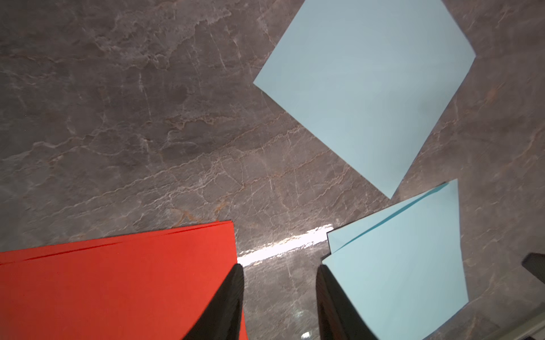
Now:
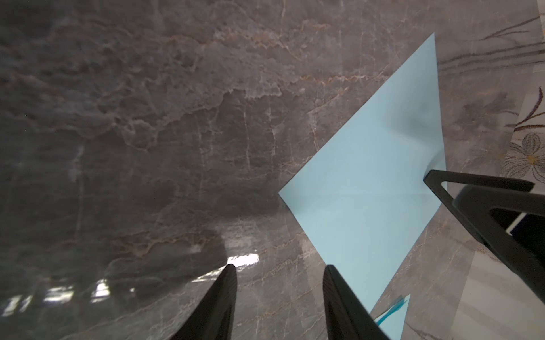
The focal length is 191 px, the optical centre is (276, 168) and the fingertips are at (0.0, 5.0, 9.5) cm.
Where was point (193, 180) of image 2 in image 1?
[194, 82]
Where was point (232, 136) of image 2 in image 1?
[208, 51]
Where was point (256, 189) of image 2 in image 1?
[235, 83]
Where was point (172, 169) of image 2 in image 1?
[181, 77]
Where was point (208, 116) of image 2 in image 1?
[190, 42]
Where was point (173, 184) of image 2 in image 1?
[185, 86]
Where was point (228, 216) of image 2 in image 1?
[223, 103]
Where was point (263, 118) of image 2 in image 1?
[224, 33]
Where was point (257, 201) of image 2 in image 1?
[239, 91]
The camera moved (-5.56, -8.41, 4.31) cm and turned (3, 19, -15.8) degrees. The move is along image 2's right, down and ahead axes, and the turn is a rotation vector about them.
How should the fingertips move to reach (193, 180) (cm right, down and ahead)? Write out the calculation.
In image 1: (194, 82)
Lens distortion: small
Without the rotation = (194, 82) rotated by (-3, -19, 15.8) degrees = (141, 46)
Shift in y = 46 − 180 = -134 px
Pixels from centre = 46 − 168 = -122 px
Depth = (focal length × move down − pixels from centre × move ahead) / shift = (191 × (-8.41) − (-122) × 4.31) / (-134) = (-1606.31 − (-525.82)) / (-134) = -1080.49 / (-134) = 8.1 cm
Right of the camera = (x − centre x) × depth / focal length = (193 − 276) × 8.1 / 191 = -3.5 cm
Down from the camera = (y − centre y) × depth / focal length = (180 − 168) × 8.1 / 191 = 0.5 cm
Offset = (right, down, depth) − fingertips = (-3.5, 0.5, 8.1) − (0.0, 5.0, 9.5) = (-3.5, -4.5, -1.4) cm
Between the fingers? no
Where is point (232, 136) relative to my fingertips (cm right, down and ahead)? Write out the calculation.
In image 1: (208, 51)
Lens distortion: small
Without the rotation = (208, 51) rotated by (-3, -19, 15.8) degrees = (170, 22)
Shift in y = 22 − 136 = -114 px
Pixels from centre = 22 − 168 = -146 px
Depth = (focal length × move down − pixels from centre × move ahead) / shift = (191 × (-8.41) − (-146) × 4.31) / (-114) = (-1606.31 − (-629.26)) / (-114) = -977.05 / (-114) = 8.6 cm
Right of the camera = (x − centre x) × depth / focal length = (232 − 276) × 8.6 / 191 = -2.0 cm
Down from the camera = (y − centre y) × depth / focal length = (136 − 168) × 8.6 / 191 = -1.4 cm
Offset = (right, down, depth) − fingertips = (-2.0, -1.4, 8.6) − (0.0, 5.0, 9.5) = (-2.0, -6.4, -0.9) cm
Between the fingers? no
